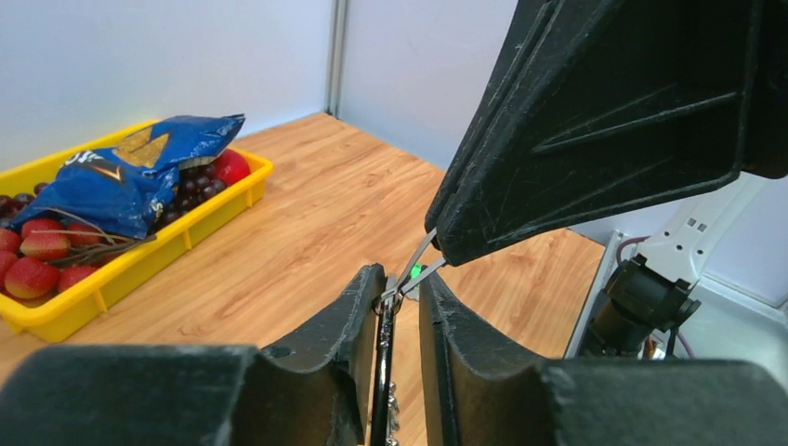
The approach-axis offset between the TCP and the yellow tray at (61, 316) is 97 mm.
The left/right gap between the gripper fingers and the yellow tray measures 336 mm to the left.
